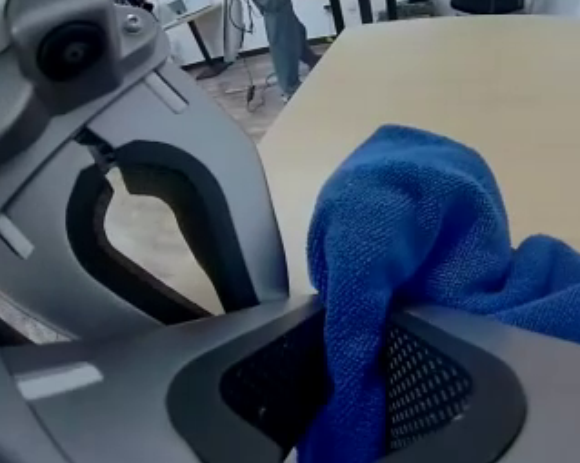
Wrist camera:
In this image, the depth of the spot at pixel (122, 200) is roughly 185.9 centimeters.
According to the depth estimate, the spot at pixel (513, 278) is 9.4 centimeters from the camera.
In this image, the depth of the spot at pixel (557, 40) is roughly 18.7 centimeters.
